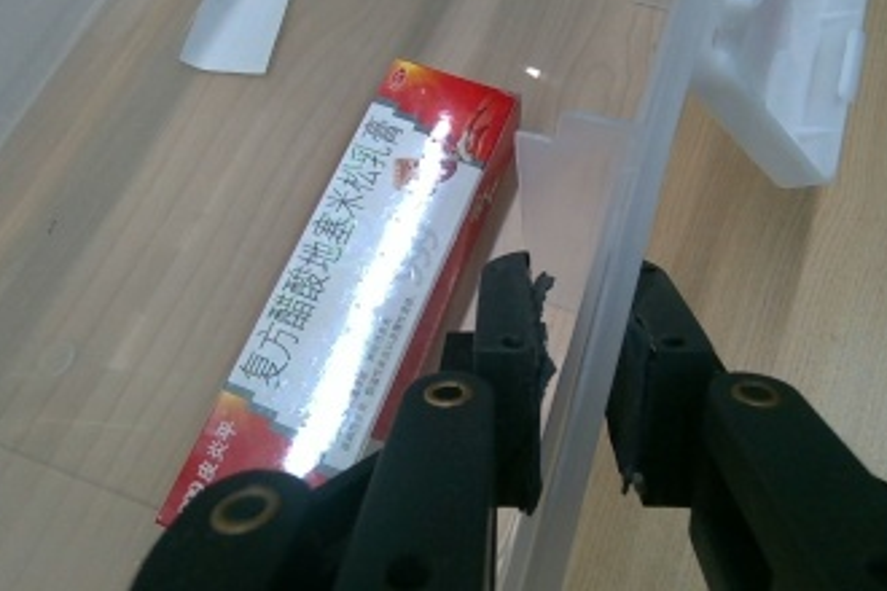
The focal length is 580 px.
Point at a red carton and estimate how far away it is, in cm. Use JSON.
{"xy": [334, 350], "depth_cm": 16.1}
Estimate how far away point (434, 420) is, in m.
0.068
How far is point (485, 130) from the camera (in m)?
0.179
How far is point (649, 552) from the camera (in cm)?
15.2
